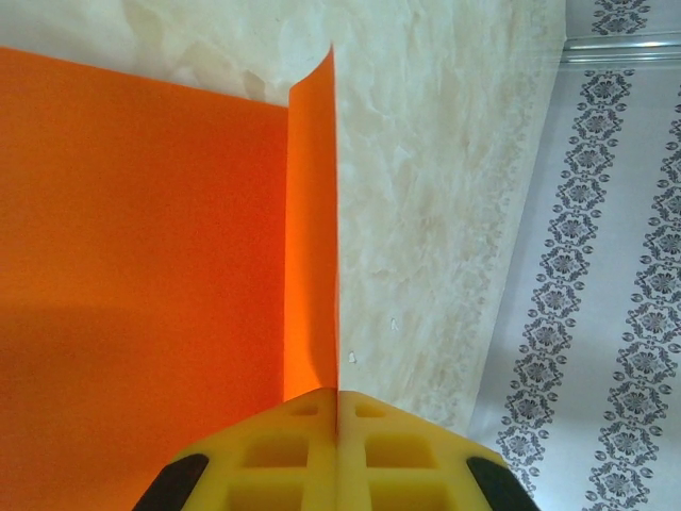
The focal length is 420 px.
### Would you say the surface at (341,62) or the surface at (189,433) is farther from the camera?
The surface at (341,62).

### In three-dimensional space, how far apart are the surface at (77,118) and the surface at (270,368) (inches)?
3.6 inches.

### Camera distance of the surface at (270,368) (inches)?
5.5 inches.

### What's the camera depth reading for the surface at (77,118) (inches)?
3.2 inches.

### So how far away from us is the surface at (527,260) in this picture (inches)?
27.4 inches.

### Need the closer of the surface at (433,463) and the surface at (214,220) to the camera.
The surface at (433,463).

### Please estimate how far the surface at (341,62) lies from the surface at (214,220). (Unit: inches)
3.3 inches.

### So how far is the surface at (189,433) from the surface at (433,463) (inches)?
3.2 inches.

